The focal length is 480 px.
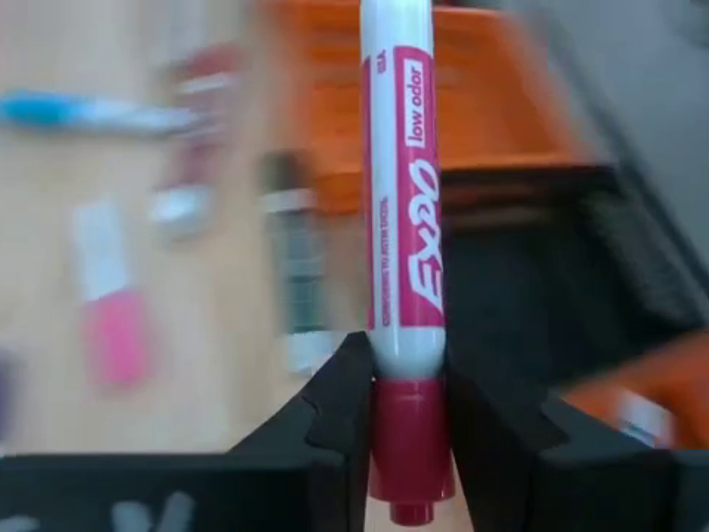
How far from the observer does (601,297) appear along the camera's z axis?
0.925 ft

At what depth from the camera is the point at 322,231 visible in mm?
260

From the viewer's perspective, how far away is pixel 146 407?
0.20 m

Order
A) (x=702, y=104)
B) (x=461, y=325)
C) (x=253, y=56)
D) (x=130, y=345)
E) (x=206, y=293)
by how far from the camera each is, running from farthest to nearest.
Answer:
(x=702, y=104), (x=253, y=56), (x=461, y=325), (x=206, y=293), (x=130, y=345)

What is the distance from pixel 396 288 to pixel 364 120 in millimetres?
37

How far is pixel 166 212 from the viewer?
0.22m

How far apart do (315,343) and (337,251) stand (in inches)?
2.10

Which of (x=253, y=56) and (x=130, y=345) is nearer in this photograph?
(x=130, y=345)

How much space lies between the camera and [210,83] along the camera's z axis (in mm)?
282

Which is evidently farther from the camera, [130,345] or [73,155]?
[73,155]

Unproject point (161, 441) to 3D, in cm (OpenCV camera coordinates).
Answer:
(-7.9, 7.2, 19.7)

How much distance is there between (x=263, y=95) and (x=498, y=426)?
0.868 ft

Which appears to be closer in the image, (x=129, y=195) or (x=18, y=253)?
(x=18, y=253)

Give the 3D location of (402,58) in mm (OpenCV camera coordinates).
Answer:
(10, -43, 100)

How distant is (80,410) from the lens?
0.19m

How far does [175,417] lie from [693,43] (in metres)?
2.89

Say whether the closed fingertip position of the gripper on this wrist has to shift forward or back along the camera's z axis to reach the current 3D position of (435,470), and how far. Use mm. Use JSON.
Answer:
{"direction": "back", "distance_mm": 21}

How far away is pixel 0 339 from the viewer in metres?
0.20

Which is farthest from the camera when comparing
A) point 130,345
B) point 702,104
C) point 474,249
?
point 702,104

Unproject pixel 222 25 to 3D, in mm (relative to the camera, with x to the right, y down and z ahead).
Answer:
(-84, -153, 304)

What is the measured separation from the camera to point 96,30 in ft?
0.91

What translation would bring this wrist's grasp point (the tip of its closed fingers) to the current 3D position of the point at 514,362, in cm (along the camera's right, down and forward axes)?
(7.4, 3.3, 14.5)

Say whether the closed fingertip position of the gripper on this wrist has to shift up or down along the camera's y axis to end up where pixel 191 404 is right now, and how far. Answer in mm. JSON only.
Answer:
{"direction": "down", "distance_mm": 40}

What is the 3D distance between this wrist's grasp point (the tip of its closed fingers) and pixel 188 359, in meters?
0.14

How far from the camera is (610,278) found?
0.909 ft

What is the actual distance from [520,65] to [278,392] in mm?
233
